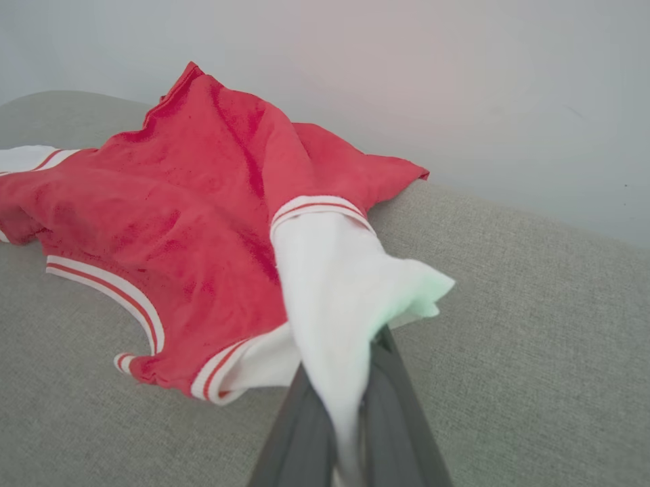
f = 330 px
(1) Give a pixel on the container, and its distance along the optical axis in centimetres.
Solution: I'd need a view that shows the container, and this one doesn't.
(2) Is there a pale wall in view? Write 1 for yes and 0 for no.
Solution: 1
(3) Please report the distance between the lens and pixel (48, 449). (in centimetres) Round it.
Solution: Looks like 18 centimeters.
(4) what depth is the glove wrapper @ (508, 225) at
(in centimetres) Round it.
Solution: I can't find the glove wrapper in this picture.
